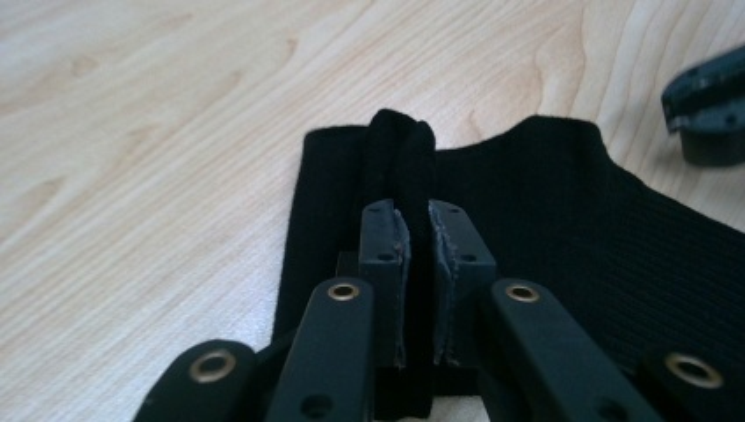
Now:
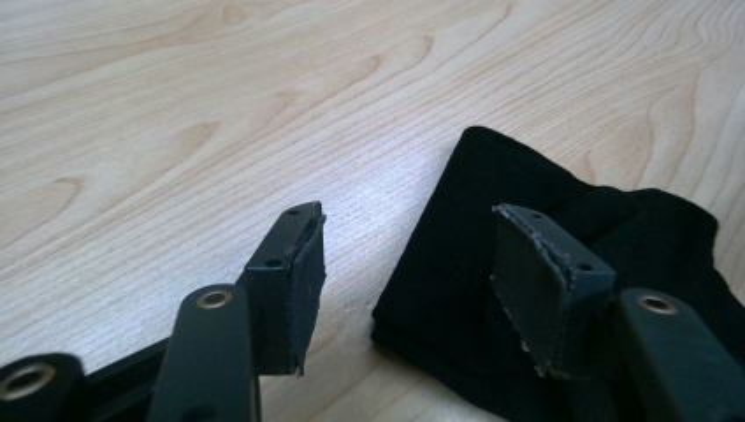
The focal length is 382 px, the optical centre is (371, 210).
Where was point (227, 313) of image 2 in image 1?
on the gripper
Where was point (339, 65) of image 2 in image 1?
[197, 89]
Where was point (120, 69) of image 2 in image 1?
out of view
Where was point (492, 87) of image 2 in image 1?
[363, 71]
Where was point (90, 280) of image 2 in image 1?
out of view
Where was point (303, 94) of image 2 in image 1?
[157, 126]
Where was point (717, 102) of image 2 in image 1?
[606, 32]
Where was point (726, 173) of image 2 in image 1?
[625, 98]
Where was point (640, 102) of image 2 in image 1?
[524, 50]
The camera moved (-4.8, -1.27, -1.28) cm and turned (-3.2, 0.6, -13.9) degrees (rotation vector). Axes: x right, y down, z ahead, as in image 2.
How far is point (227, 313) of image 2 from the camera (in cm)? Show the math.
Same point in image 1: it moves with the camera, so can't triangulate
Depth by eye: about 6.2 cm
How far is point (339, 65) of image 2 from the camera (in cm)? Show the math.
Same point in image 1: (197, 89)
Lens distortion: small
With the camera's turn undone = (197, 89) rotated by (3.2, -0.6, 13.9) degrees = (226, 24)
Shift in x = 226 - 339 = -113 px
Pixels from centre = 226 - 371 = -145 px
Depth = (focal length * move right - pixels from centre * move ahead) / shift = (382 * (-4.8) - (-145) * (-1.28)) / (-113) = (-1833.6 - 185.6) / (-113) = -2019.2 / (-113) = 17.9 cm
